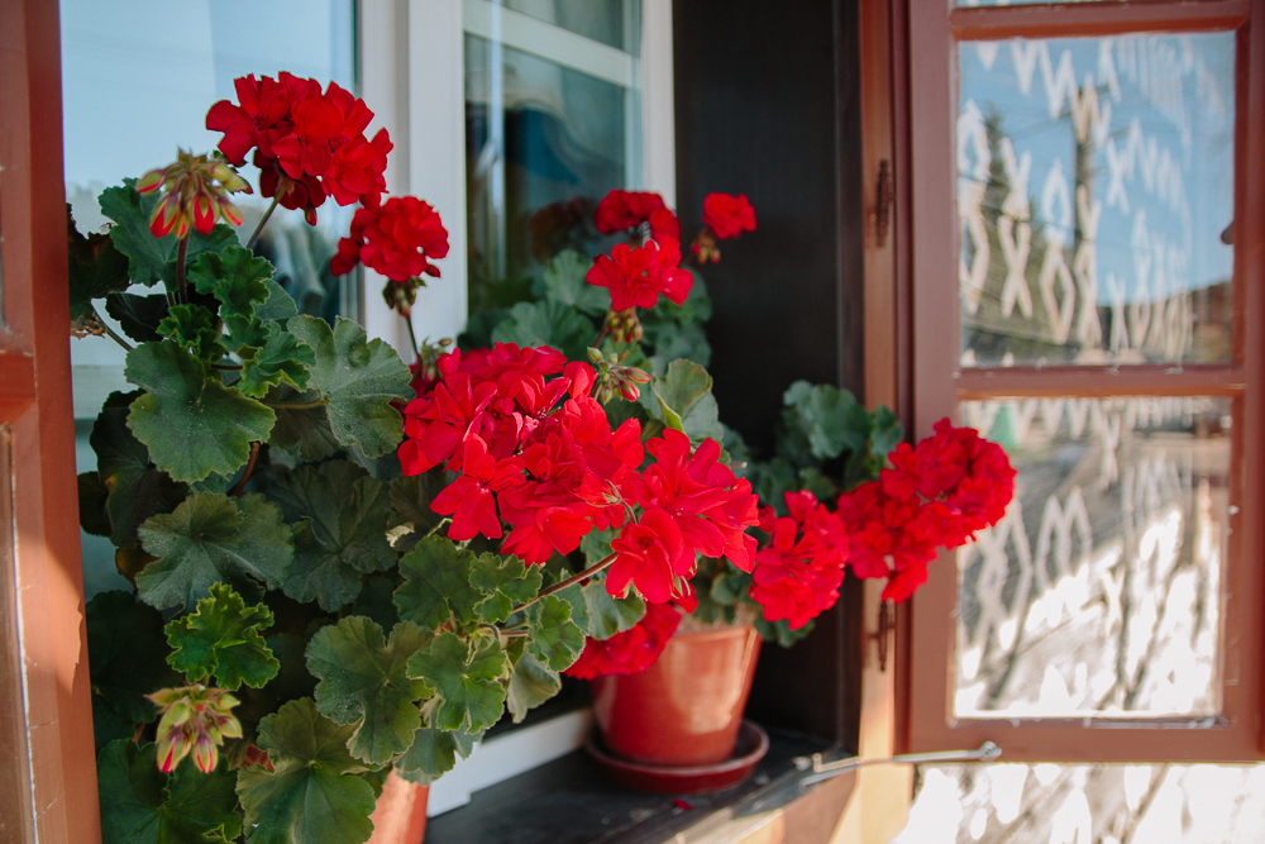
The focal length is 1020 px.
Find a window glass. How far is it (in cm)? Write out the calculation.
Position in the image: (1096, 199)
Opposite edges: (1086, 363), (1108, 37)
Span in pixels = √((1108 - 1086)² + (363 - 37)²) = 327 px
Physical span ≈ 29.3 cm
Distance = focal length × physical span / span in pixels = 1020 × 29.3 / 327 = 91.4 cm
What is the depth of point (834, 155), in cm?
92.7
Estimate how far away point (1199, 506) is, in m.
0.908
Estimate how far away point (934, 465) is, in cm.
79.2
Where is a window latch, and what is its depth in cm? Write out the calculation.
Position in the image: (901, 759)
Opposite edges: (800, 769), (999, 749)
Span in pixels = √((999 - 800)² + (769 - 749)²) = 200 px
Physical span ≈ 17.6 cm
Distance = focal length × physical span / span in pixels = 1020 × 17.6 / 200 = 89.8 cm
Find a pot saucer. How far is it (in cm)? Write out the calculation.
Position in the image: (686, 773)
Opposite edges: (604, 772), (763, 757)
Span in pixels = √((763 - 604)² + (772 - 757)²) = 160 px
Physical span ≈ 13.4 cm
Distance = focal length × physical span / span in pixels = 1020 × 13.4 / 160 = 85.4 cm
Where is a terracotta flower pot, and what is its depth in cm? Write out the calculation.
Position in the image: (681, 699)
Opposite edges: (606, 747), (759, 649)
Span in pixels = √((759 - 606)² + (747 - 649)²) = 182 px
Physical span ≈ 15.0 cm
Distance = focal length × physical span / span in pixels = 1020 × 15.0 / 182 = 84.1 cm
